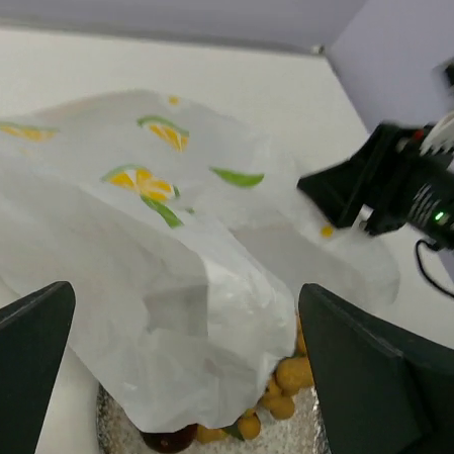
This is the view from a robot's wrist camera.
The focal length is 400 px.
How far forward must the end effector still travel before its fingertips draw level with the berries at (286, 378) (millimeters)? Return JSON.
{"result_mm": 54}

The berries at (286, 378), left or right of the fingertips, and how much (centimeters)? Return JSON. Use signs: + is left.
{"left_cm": -8.5}

